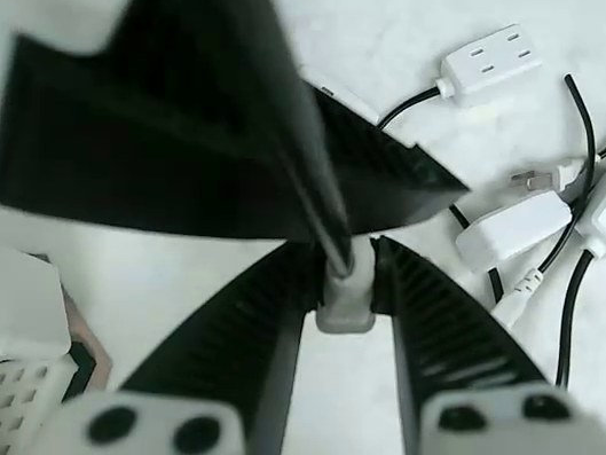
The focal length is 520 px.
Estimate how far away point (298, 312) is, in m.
0.110
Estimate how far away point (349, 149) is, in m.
0.079
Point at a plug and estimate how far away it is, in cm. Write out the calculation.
Pixel: (345, 307)
Endpoints: (324, 284), (372, 284)
Apparent span = 372 - 324 = 48 px
Actual span ≈ 1.1 cm
Depth = focal length · actual span / apparent span = 520 · 1.1 / 48 = 11.9 cm
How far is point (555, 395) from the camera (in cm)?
7.8
